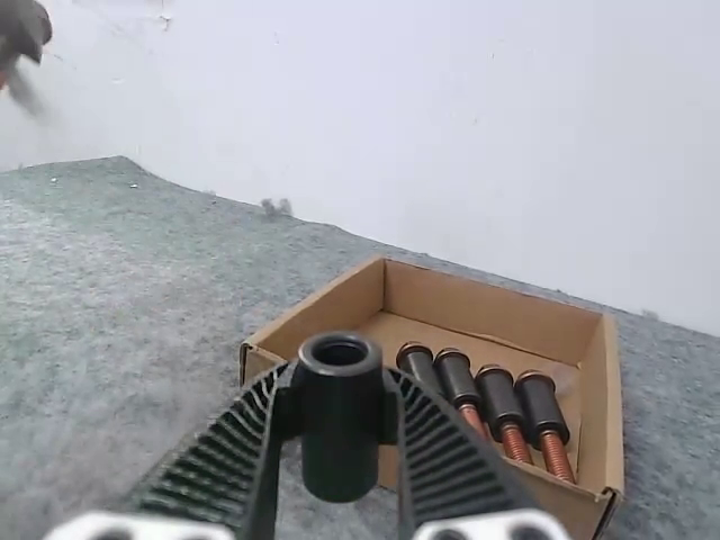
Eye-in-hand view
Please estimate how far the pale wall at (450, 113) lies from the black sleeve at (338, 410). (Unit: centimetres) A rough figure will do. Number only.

39

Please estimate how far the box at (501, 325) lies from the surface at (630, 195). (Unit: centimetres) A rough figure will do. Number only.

17

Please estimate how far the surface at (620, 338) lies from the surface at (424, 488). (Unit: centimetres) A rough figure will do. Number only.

35

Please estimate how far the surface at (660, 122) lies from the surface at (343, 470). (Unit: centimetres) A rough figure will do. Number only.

38

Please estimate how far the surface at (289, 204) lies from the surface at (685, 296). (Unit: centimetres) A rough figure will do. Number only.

39

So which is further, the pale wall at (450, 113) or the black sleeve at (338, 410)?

pale wall

